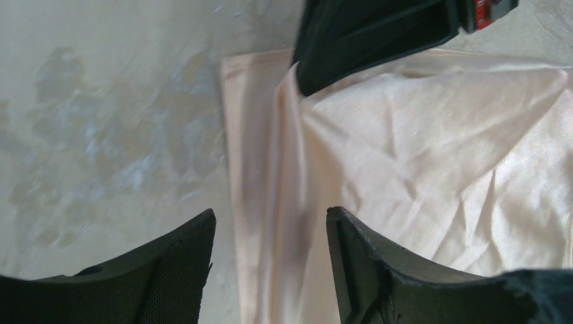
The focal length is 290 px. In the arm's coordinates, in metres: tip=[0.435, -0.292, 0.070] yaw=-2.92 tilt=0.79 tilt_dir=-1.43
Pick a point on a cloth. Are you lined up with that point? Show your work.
Cloth: at (428, 144)
Going straight down, the gripper lands at: (272, 197)
Offset right in the image ≈ 0.114 m
Offset up in the image ≈ 0.039 m
Image right, in the arm's axes = (cos(yaw), sin(yaw)) = (cos(-2.92), sin(-2.92)) = (-0.976, -0.220)
Image up, in the arm's axes = (-sin(yaw), cos(yaw)) = (0.220, -0.976)
Move = offset right × image right + offset up × image up = 0.114 × (-0.976, -0.220) + 0.039 × (0.220, -0.976) = (-0.103, -0.063) m
New position = tip + move = (0.435, -0.292) + (-0.103, -0.063) = (0.332, -0.355) m
Distance to move = √((-0.103)² + (-0.063)²) = 0.121 m
Lined up (within 0.02 m)? 0.121 ≥ 0.02, so no
